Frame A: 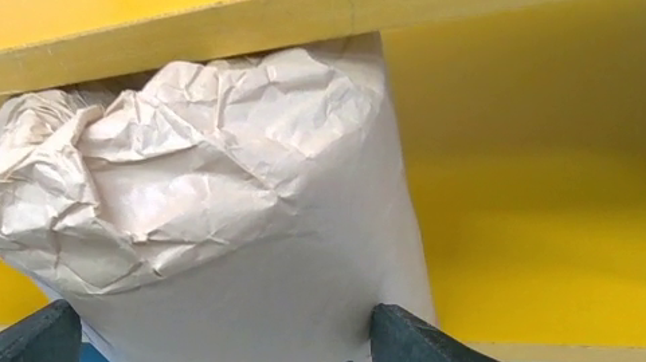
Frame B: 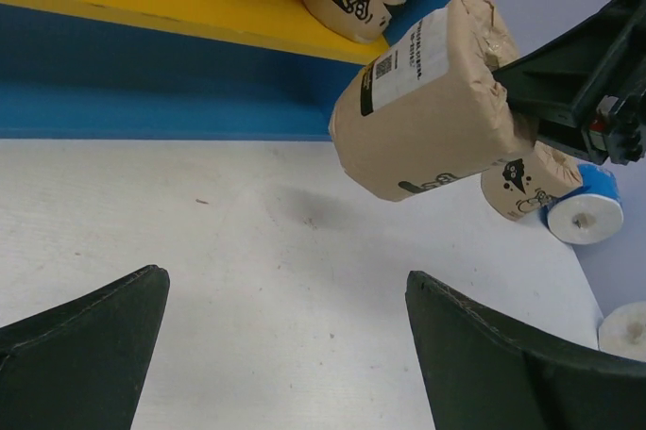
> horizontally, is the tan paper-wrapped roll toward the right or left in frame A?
left
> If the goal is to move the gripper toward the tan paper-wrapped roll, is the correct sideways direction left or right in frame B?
right
